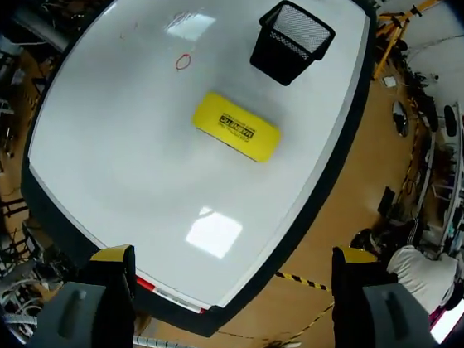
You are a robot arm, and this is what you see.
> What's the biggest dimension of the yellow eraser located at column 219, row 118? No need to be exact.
~11cm
